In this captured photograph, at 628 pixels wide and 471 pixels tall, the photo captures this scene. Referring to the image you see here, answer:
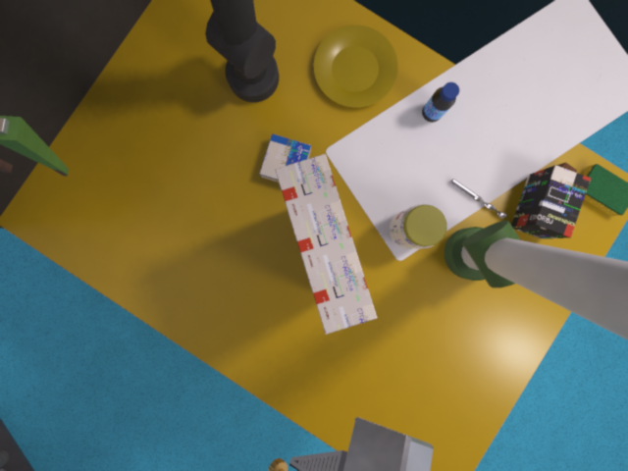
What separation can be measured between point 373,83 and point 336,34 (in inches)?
4.89

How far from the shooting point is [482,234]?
1.829 feet

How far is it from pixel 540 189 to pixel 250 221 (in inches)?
21.84

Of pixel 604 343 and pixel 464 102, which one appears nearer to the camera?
pixel 464 102

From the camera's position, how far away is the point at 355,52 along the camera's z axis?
0.675 meters

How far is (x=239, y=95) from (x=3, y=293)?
1.657 meters

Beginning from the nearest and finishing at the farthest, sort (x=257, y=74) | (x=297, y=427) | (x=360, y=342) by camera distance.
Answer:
(x=257, y=74) < (x=360, y=342) < (x=297, y=427)

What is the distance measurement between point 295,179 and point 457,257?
1.362 ft

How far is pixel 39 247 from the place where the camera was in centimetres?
65.9

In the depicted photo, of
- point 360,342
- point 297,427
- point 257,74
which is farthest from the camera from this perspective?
point 297,427

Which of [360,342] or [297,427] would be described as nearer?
[360,342]

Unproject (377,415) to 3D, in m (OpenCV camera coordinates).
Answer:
(0.125, 0.355, 0.646)

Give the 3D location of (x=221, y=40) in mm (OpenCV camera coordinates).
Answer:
(-150, -314, 529)

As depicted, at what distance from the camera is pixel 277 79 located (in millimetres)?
653

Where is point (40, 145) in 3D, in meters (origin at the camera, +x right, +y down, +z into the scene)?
(-0.291, -0.096, 0.349)

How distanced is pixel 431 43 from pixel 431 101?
715 millimetres

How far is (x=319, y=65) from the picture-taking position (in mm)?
665

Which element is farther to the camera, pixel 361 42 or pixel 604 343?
pixel 604 343

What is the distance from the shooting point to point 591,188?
0.643 meters

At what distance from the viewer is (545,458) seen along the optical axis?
149.8 centimetres

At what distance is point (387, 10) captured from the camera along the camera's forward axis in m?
1.141

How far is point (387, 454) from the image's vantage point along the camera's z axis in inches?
9.59

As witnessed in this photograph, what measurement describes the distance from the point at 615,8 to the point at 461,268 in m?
0.721
